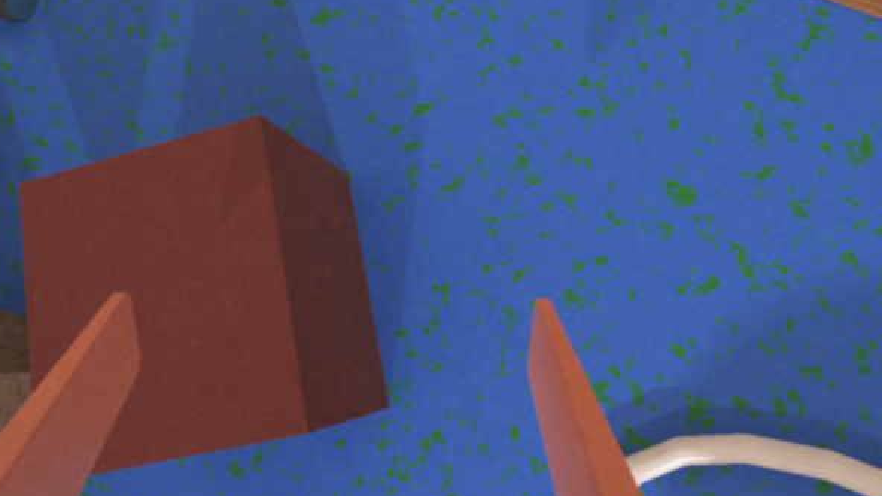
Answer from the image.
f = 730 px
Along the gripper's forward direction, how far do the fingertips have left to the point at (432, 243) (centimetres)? 7
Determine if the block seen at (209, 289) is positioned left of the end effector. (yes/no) yes
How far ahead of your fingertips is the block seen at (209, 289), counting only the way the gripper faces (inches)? 1
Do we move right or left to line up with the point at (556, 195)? right
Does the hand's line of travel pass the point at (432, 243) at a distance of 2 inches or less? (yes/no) yes
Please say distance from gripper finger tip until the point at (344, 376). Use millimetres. 46
